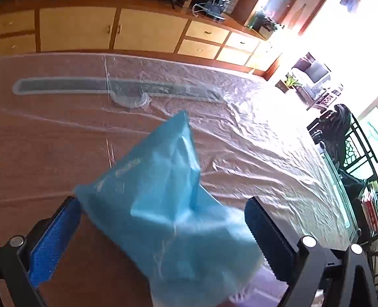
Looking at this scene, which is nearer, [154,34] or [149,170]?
[149,170]

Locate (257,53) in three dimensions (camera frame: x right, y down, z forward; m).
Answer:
(0.823, -1.137, 2.039)

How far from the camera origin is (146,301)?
0.381ft

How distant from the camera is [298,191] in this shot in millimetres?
253

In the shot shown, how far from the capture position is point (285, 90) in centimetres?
219.7

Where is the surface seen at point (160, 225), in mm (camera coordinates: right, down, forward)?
(-13, 36, 97)

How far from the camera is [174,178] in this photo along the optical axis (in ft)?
0.367

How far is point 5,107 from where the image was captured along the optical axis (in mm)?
135

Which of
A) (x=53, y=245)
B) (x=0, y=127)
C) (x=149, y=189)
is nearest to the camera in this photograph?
(x=53, y=245)

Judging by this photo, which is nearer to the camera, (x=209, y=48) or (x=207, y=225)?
(x=207, y=225)

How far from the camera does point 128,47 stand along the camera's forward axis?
1.393 meters

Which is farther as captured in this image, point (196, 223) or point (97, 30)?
point (97, 30)

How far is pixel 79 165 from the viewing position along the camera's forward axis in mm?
148

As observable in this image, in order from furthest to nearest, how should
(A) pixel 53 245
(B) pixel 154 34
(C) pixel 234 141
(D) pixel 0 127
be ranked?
1. (B) pixel 154 34
2. (C) pixel 234 141
3. (D) pixel 0 127
4. (A) pixel 53 245

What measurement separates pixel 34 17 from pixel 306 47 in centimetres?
294.2

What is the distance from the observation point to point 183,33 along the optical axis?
4.881 ft

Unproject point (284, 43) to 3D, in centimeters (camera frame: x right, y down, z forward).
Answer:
(122.5, -132.8, 201.8)

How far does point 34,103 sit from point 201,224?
189 mm

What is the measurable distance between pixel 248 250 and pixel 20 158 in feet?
0.608

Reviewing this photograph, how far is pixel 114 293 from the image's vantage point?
11.0 cm

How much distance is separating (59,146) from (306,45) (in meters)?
2.887

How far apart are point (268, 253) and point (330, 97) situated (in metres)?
3.260

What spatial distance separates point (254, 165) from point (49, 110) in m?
0.233
